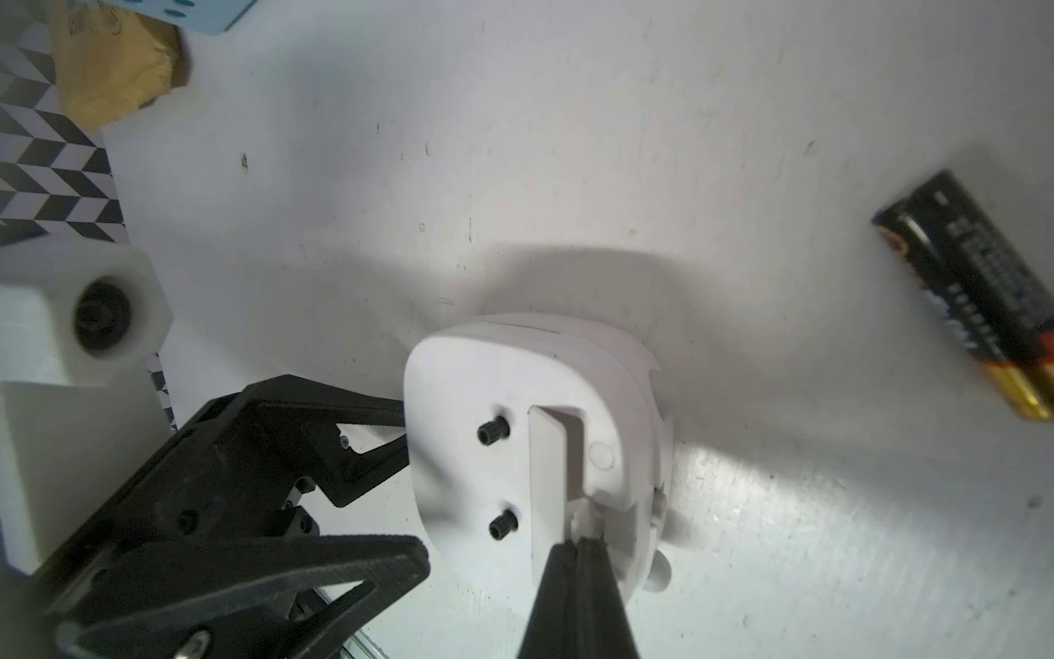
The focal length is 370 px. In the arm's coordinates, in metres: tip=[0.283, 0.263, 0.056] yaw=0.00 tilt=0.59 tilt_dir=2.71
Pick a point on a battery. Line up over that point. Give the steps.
Battery: at (964, 255)
Where the gripper would land: (619, 462)
Gap right in the picture ≈ 0.070 m
Gap up in the picture ≈ 0.070 m
Picture right, in the arm's axes = (cos(yaw), sin(yaw)) = (cos(0.00), sin(0.00)) = (1.000, 0.000)
Picture up, in the arm's axes = (-sin(yaw), cos(yaw)) = (0.000, 1.000)
Move = gap right × picture right + gap up × picture up = 0.070 × (1.000, 0.000) + 0.070 × (0.000, 1.000) = (0.070, 0.070) m
Goal = tip + move = (0.283, 0.263) + (0.070, 0.070) = (0.353, 0.333) m
Length of the move = √(0.070² + 0.070²) = 0.099 m
Lined up already (within 0.02 m)? 0.099 ≥ 0.02, so no
